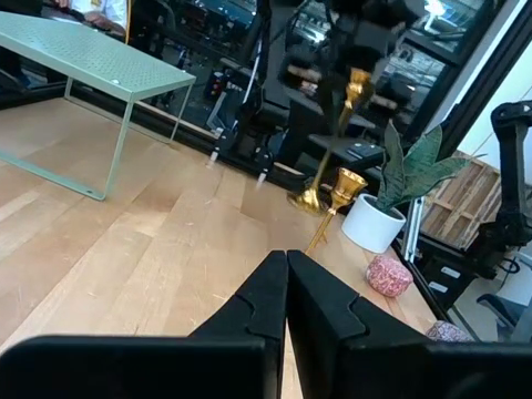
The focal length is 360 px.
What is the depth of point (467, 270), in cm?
76.5
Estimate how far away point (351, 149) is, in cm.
116.5
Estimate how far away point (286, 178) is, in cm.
75.8
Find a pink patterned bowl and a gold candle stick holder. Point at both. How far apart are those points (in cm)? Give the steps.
Pink patterned bowl: pixel (388, 276), depth ≈ 51.8 cm
Gold candle stick holder: pixel (351, 183), depth ≈ 47.9 cm
Offset in the image plane ≈ 14.7 cm
Depth offset = 51.8 - 47.9 = 3.9 cm
Total distance = sqrt(offset in the image plane^2 + depth offset^2) = sqrt(14.7^2 + 3.9^2) = 15.2 cm
